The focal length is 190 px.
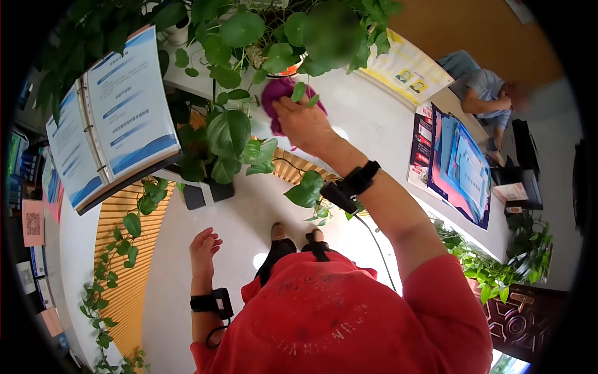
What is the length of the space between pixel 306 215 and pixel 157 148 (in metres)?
0.999

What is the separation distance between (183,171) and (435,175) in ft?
3.103

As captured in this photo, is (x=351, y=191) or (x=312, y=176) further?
(x=312, y=176)

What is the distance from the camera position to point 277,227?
116.6cm

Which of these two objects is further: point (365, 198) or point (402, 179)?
point (402, 179)

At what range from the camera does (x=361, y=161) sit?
29.2 cm

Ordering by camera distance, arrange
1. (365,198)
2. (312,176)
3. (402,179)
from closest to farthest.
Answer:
1. (365,198)
2. (402,179)
3. (312,176)

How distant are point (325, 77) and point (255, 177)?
887 mm

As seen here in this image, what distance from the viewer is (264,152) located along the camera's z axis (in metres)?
0.470

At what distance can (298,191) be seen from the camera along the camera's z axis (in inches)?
25.59

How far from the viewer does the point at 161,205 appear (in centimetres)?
109.0

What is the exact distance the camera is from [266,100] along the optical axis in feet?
1.112

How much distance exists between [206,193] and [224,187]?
0.123 metres

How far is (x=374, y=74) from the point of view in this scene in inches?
14.93

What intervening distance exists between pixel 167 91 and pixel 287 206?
3.163 feet

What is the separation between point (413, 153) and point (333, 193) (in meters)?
0.241

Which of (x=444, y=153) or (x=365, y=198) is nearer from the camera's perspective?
(x=365, y=198)

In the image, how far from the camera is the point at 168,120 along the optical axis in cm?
29.9

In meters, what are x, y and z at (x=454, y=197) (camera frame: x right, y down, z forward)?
(0.424, 0.034, 0.394)

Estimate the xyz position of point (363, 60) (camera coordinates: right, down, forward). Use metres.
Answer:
(0.071, -0.137, 0.169)

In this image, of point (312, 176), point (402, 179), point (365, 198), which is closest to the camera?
point (365, 198)

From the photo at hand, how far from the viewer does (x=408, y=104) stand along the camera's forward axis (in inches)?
15.66

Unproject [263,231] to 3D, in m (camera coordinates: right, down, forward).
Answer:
(-0.232, 0.307, 1.234)
